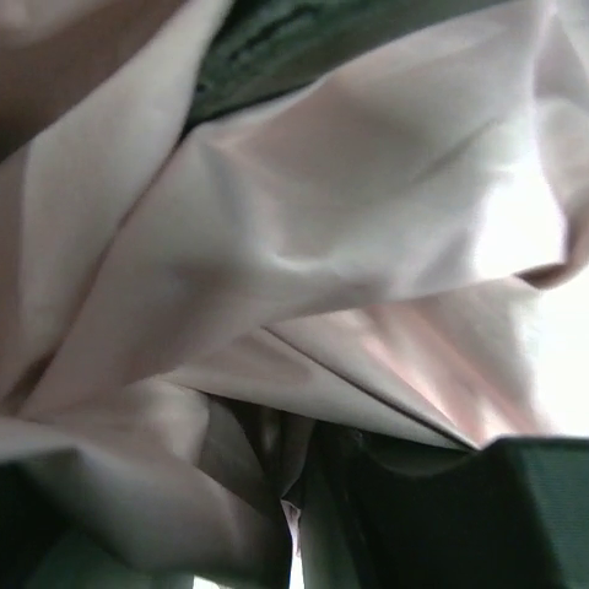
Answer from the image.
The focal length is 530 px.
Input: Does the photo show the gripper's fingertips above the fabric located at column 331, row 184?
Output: No.
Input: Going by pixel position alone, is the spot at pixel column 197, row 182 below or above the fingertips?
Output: In the picture, the spot at pixel column 197, row 182 is above the fingertips.
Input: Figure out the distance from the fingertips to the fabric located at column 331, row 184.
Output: Something like 82 millimetres.
